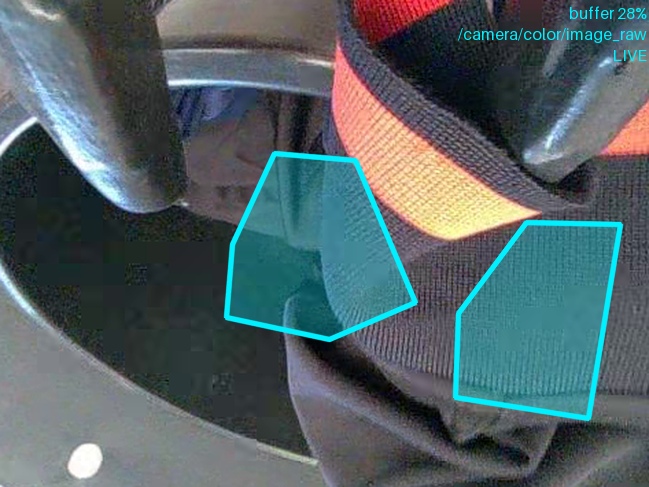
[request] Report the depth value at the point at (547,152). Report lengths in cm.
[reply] 7.3 cm
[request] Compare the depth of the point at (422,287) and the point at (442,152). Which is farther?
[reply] the point at (422,287)
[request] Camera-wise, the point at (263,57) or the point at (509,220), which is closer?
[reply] the point at (509,220)
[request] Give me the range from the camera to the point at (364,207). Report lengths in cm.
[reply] 9.6 cm
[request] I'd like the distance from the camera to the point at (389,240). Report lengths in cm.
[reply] 9.8 cm
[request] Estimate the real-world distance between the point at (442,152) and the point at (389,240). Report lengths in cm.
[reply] 2.4 cm
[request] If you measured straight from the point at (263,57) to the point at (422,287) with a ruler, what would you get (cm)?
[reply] 6.9 cm
